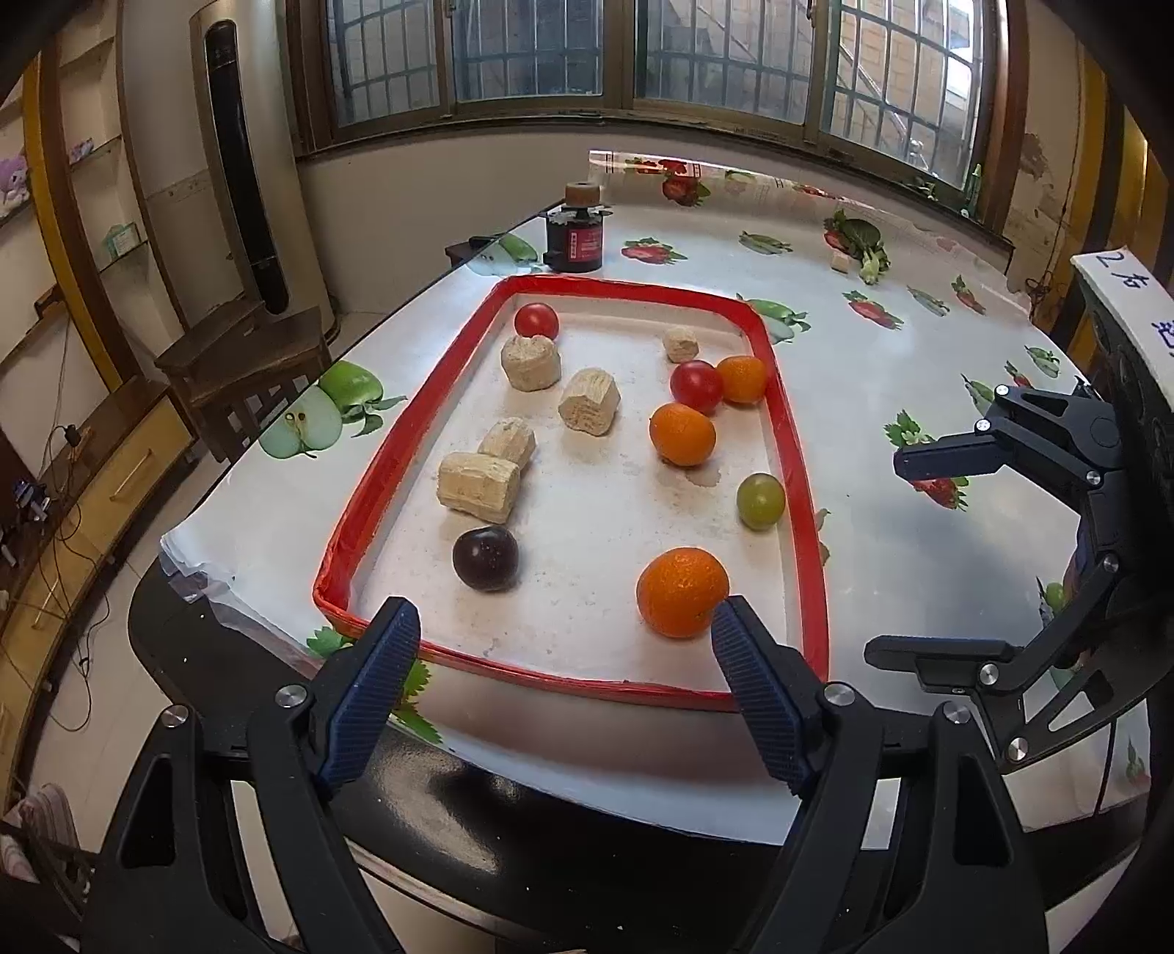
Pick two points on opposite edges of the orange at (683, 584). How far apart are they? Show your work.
Actual span ≈ 3.8 cm
Edges: (654, 632), (705, 550)
Apparent span = sqrt((705 - 654)^2 + (632 - 550)^2) = 97 px
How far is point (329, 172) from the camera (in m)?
1.403
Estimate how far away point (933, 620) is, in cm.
17.3
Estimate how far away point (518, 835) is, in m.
0.121
